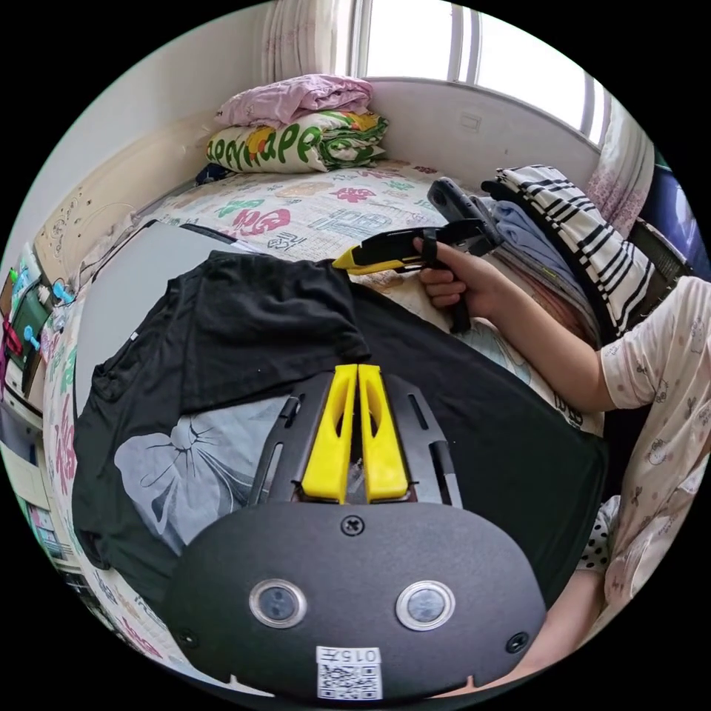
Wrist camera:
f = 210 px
Query: Depth check: is the point at <219, 412> in front of the point at <378, 239> from the camera's point of view? Format: JSON
Result: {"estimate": true}
Query: the depth at the point at <236, 498> in millimeters? A rough figure will do. Format: JSON
Result: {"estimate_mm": 152}
Query: How much larger is the depth of the point at <198, 358> than that of the point at <529, 462> in millimeters? A rough figure will do. Format: JSON
Result: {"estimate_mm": 47}
Query: Give me the depth of the point at <227, 417>. In millimeters, please. A rough figure will do. Format: JSON
Result: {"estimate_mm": 189}
